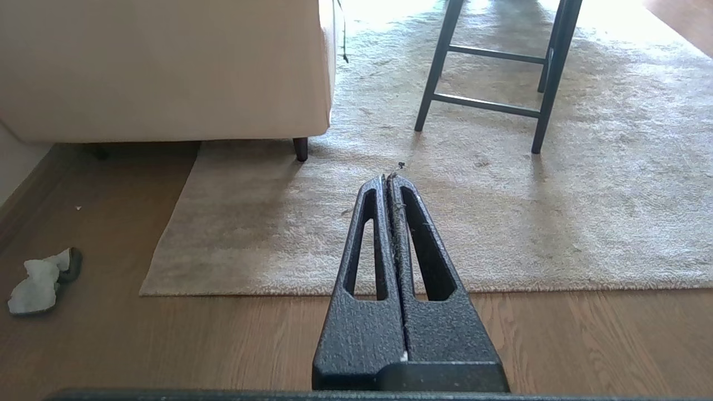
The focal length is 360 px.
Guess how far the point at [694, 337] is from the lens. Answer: 75.4 centimeters
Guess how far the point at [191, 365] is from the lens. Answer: 73.6 centimeters
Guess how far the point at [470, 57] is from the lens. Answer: 150.0 centimeters
